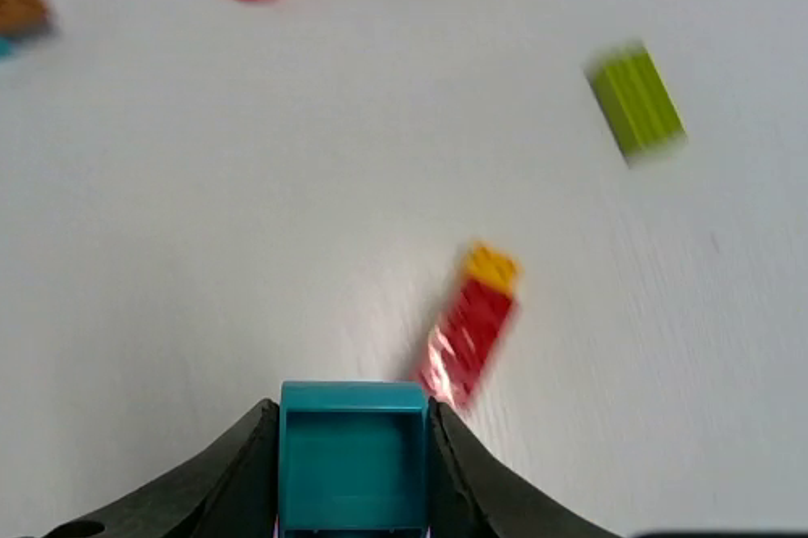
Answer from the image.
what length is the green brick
6.4 cm
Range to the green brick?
38.1 cm
